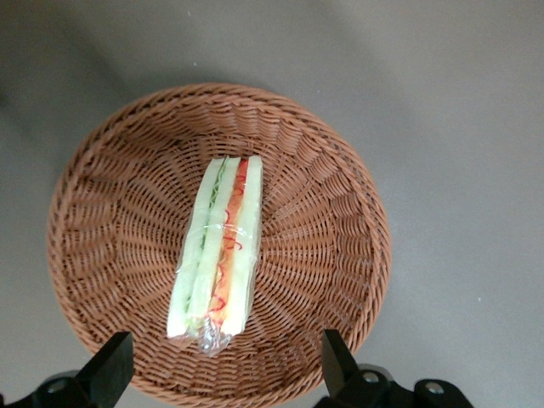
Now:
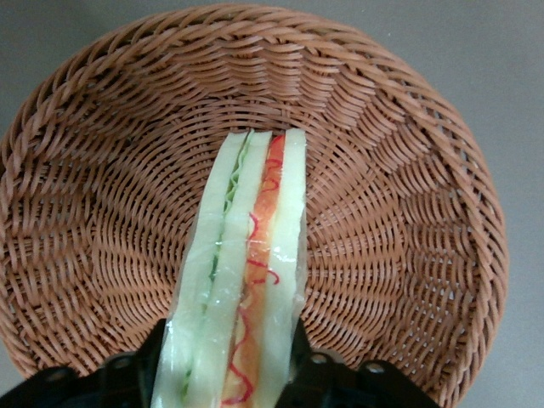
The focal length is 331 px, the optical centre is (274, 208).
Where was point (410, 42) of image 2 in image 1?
[333, 97]
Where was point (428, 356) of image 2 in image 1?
[350, 306]
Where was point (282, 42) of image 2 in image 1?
[243, 105]
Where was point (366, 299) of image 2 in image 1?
[310, 271]
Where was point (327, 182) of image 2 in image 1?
[279, 190]
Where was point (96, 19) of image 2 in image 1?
[122, 83]
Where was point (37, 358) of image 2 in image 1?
[81, 314]
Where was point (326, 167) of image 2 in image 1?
[278, 180]
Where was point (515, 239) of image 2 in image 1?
[413, 227]
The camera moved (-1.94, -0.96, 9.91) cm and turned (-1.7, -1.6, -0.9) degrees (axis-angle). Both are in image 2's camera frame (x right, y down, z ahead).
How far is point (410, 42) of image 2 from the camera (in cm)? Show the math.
Same point in image 1: (333, 97)
Lens distortion: small
Without the rotation = (333, 97) rotated by (1.7, 1.6, 0.9) degrees = (345, 86)
Parallax in x = 345 - 410 = -65 px
Pixels from centre = 345 - 274 = 71 px
Depth = (focal length * move right - pixels from centre * move ahead) / parallax = (331 * (-1.94) - 71 * 9.91) / (-65) = (-642.14 - 703.61) / (-65) = -1345.75 / (-65) = 20.7 cm
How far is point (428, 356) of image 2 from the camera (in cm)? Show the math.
Same point in image 1: (350, 306)
Lens distortion: small
Without the rotation = (350, 306) rotated by (1.7, 1.6, 0.9) degrees = (358, 297)
Parallax in x = 358 - 428 = -70 px
Pixels from centre = 358 - 274 = 84 px
Depth = (focal length * move right - pixels from centre * move ahead) / parallax = (331 * (-1.94) - 84 * 9.91) / (-70) = (-642.14 - 832.44) / (-70) = -1474.58 / (-70) = 21.1 cm
